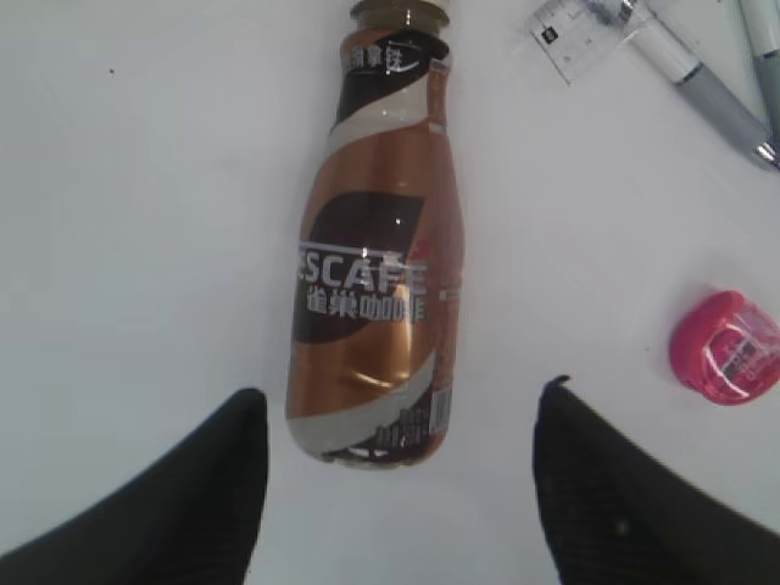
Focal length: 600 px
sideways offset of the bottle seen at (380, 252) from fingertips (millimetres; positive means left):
+6
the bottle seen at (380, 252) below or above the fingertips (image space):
above
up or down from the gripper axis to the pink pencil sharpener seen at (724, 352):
down
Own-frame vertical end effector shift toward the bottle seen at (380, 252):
up
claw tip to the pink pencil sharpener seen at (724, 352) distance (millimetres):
171
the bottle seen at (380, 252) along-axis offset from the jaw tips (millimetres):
72
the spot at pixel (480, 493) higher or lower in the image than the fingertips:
lower
